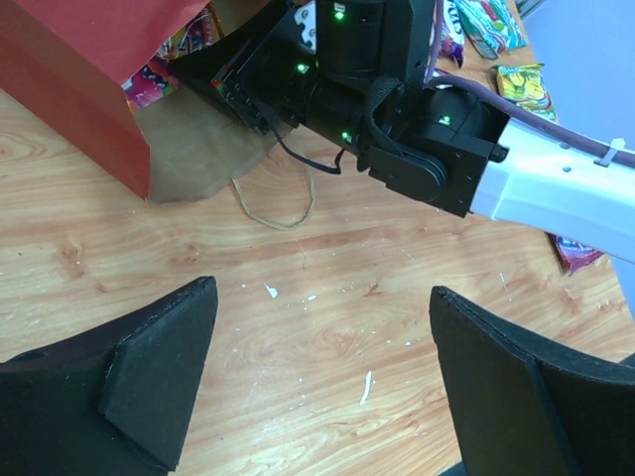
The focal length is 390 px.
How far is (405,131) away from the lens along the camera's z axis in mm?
265

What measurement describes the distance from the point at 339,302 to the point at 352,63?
0.236 metres

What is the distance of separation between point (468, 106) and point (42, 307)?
1.119ft

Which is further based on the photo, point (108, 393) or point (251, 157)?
point (251, 157)

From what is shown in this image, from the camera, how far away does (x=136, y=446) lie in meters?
0.088

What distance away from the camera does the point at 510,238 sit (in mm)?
559

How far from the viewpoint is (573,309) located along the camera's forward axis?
58.6 centimetres

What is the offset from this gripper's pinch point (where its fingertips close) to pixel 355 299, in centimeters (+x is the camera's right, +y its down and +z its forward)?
(3.5, 4.4, 26.4)

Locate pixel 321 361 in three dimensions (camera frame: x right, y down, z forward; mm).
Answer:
(-2, 117, 378)

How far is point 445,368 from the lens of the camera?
0.126 meters

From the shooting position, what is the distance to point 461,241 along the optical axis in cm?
51.1

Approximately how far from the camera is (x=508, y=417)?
0.277 ft

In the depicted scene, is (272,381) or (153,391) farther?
(272,381)

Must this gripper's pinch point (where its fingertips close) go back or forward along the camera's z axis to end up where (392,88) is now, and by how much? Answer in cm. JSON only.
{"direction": "forward", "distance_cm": 9.6}

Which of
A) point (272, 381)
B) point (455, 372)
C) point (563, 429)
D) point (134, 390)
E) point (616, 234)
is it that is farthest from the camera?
point (272, 381)

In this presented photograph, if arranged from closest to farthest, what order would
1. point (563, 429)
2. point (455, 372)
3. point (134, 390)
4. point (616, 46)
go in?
point (563, 429)
point (134, 390)
point (455, 372)
point (616, 46)

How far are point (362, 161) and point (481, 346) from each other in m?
0.218

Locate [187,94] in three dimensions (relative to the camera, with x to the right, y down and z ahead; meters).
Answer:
(-0.135, -0.145, 0.379)

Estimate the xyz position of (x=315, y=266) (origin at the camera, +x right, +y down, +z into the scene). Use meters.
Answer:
(-0.009, 0.026, 0.401)

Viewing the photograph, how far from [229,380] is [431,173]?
0.238m

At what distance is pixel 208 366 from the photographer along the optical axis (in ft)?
1.080

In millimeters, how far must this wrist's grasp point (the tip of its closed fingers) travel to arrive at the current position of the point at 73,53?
158

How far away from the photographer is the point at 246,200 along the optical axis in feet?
1.262

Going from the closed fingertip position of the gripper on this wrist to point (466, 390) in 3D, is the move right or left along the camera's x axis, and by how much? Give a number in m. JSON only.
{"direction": "right", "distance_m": 0.041}

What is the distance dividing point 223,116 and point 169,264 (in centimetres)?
16.0

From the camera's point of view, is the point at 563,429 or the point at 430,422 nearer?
the point at 563,429

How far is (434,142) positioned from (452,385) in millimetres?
172
